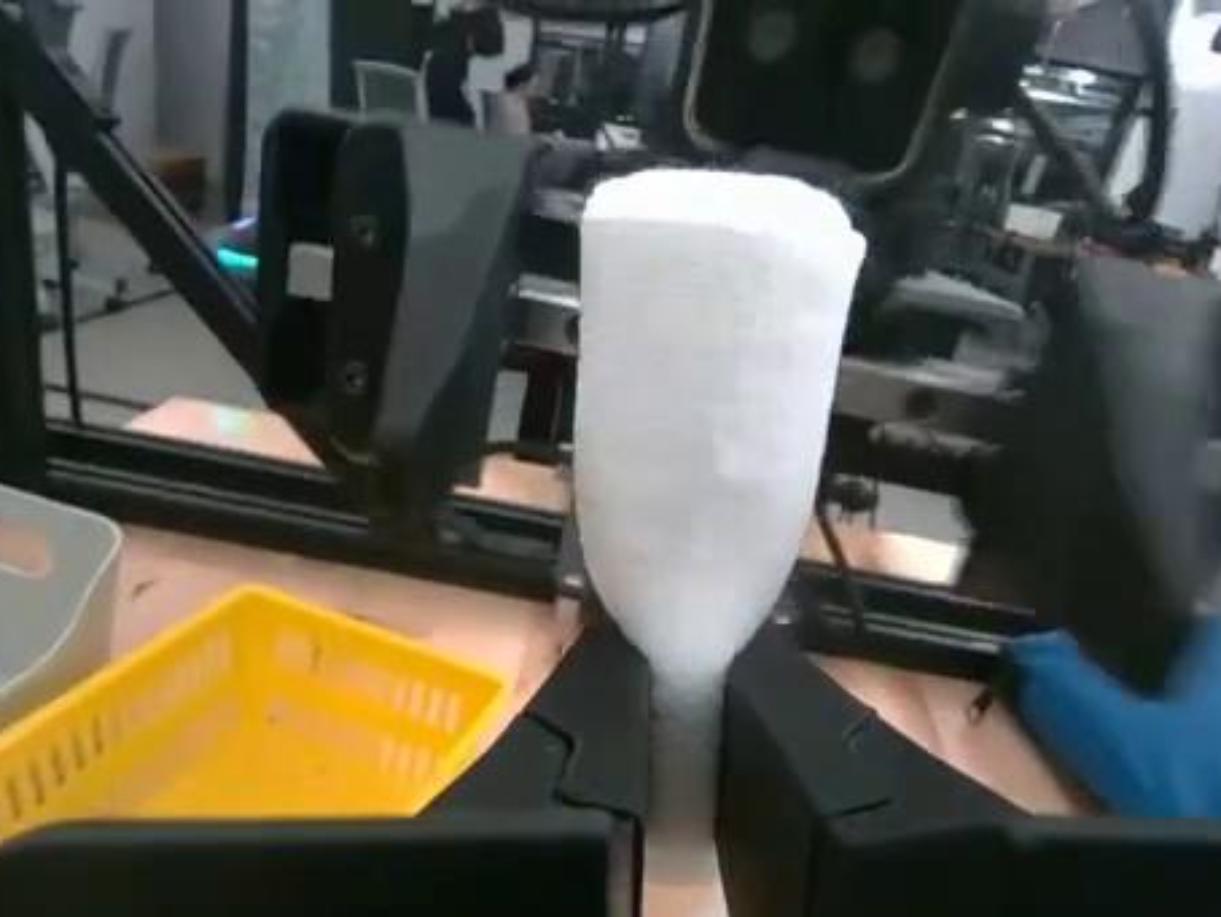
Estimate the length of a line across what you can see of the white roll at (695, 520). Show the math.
Physical span ~ 2.4 cm
Edges: (578, 497), (799, 542)
Span in pixels = sqrt((799 - 578)**2 + (542 - 497)**2) = 226 px
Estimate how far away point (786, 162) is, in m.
0.159
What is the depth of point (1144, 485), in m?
0.091
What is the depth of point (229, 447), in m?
0.510
